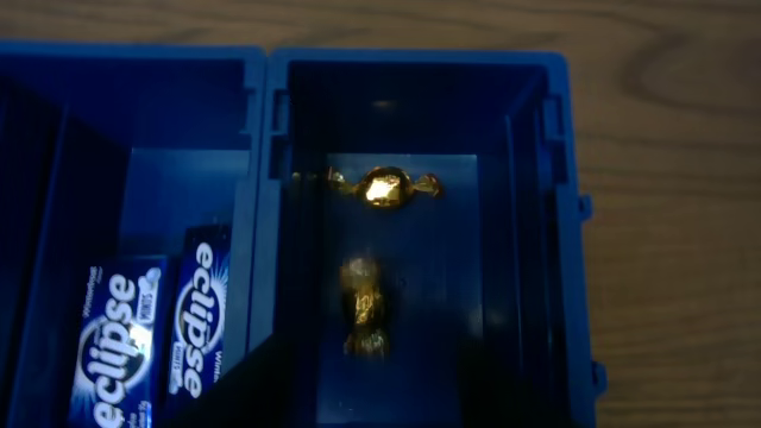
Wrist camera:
### Measuring how far the blue candy pack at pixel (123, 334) is from the gold-wrapped candy at pixel (387, 188), with the tape's end hooked on the gold-wrapped candy at pixel (387, 188), which way does the tape run across the photo: right or left?
Left

### Suppose the blue candy pack was accidentally set down in the gold-wrapped candy at pixel (387, 188)'s spot. To return it, should it go left or right in this view?
Left

### Working up from the photo's lower edge, would the gold-wrapped candy at pixel (387, 188) be met sooner than the blue candy pack?
No

